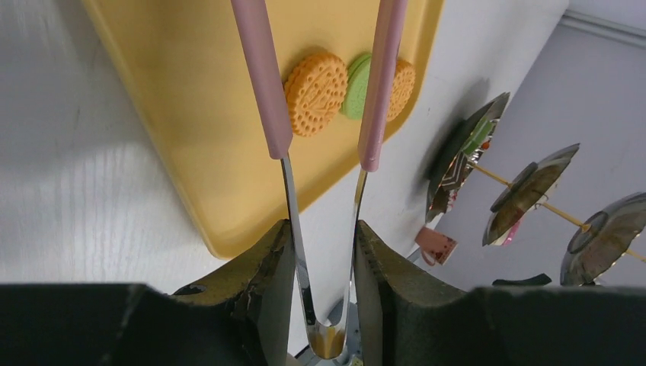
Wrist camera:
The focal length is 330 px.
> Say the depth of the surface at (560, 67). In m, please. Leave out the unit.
0.826
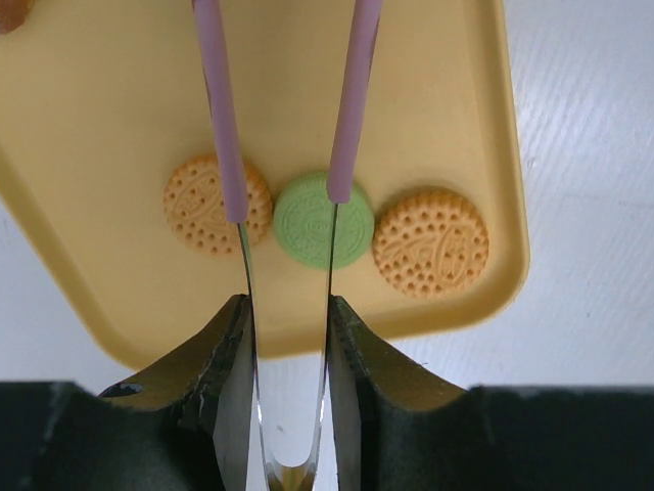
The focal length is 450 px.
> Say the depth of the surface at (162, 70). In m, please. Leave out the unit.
0.178
